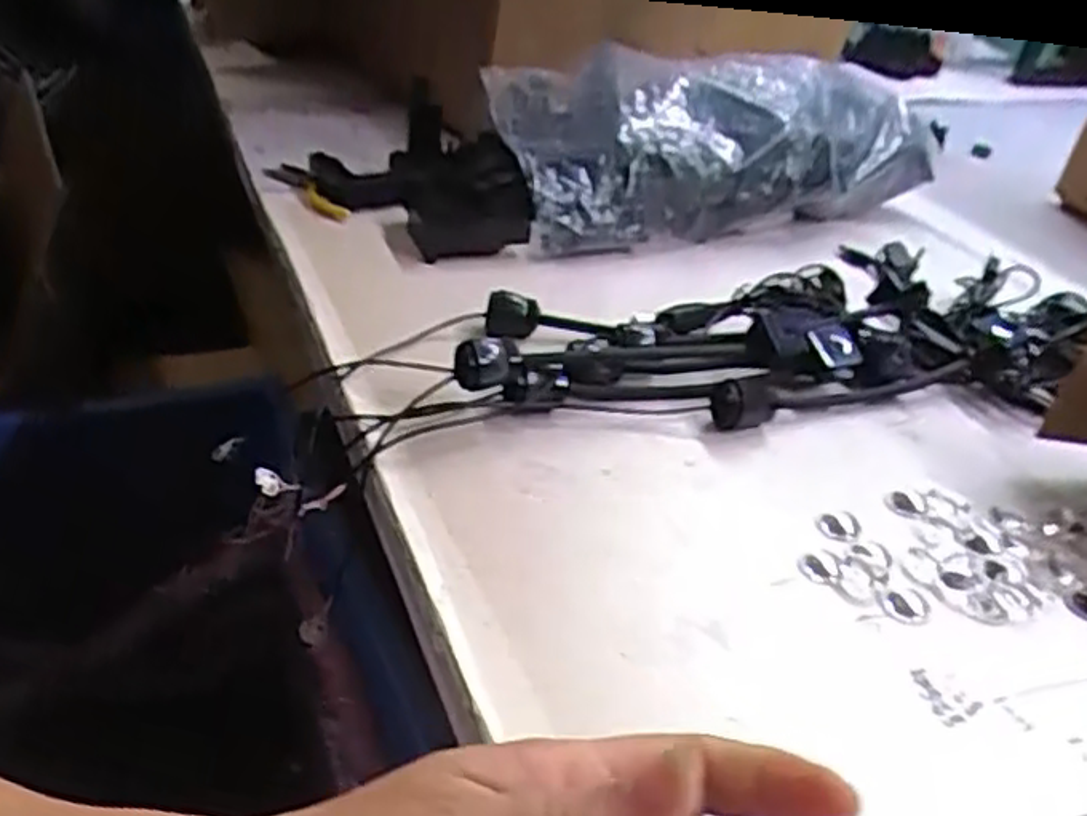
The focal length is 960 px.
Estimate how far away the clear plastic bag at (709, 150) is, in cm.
80.8
